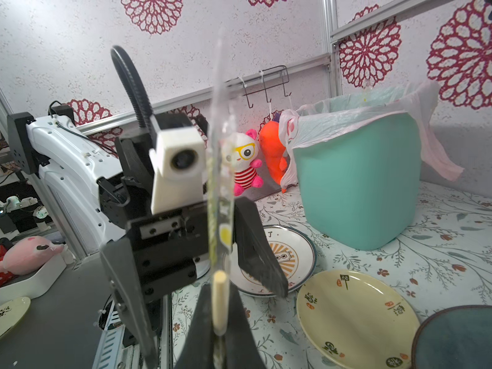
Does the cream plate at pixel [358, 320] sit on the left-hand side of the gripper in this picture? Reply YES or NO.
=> NO
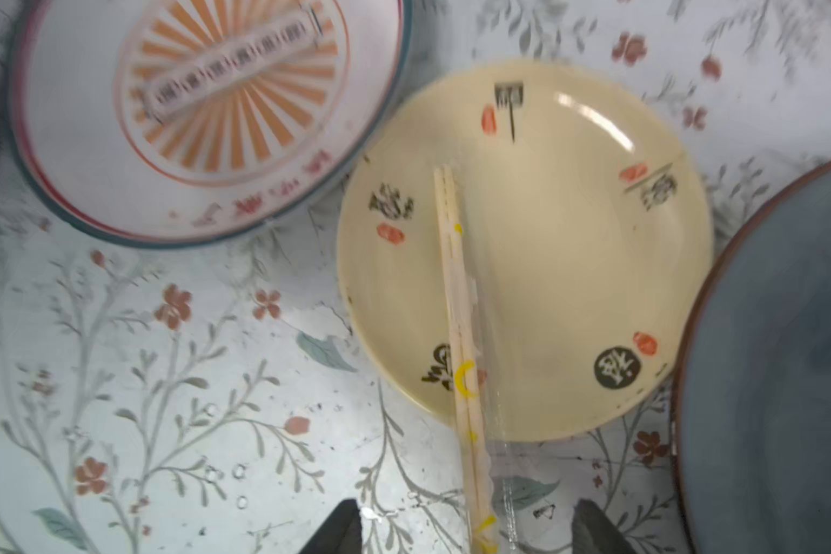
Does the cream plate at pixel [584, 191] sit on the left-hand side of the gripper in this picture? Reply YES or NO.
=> NO
